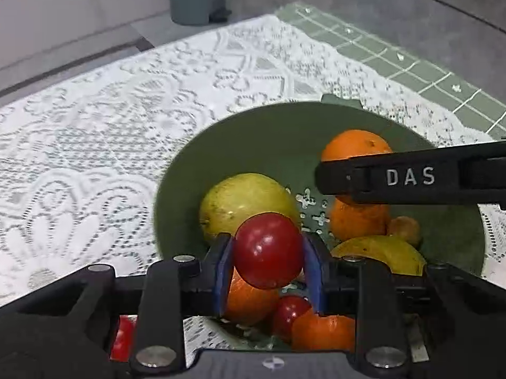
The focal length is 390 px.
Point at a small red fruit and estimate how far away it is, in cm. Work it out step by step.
Location: (269, 240)
Endpoints: (268, 213), (268, 289)
Size in pixels = 289 - 213 = 76 px
Real size ≈ 3.0 cm
Distance = focal length · real size / size in pixels = 390 · 3.0 / 76 = 15.4 cm
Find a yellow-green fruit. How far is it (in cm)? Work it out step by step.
Location: (243, 196)
Endpoints: (199, 212), (292, 196)
Size in pixels = √((292 - 199)² + (212 - 196)²) = 94 px
Real size ≈ 6.3 cm
Distance = focal length · real size / size in pixels = 390 · 6.3 / 94 = 26.1 cm
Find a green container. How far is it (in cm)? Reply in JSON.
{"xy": [280, 141], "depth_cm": 30.3}
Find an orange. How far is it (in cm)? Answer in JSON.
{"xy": [312, 333], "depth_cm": 18.6}
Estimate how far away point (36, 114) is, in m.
0.415
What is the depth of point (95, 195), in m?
0.326
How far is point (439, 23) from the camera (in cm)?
178.4
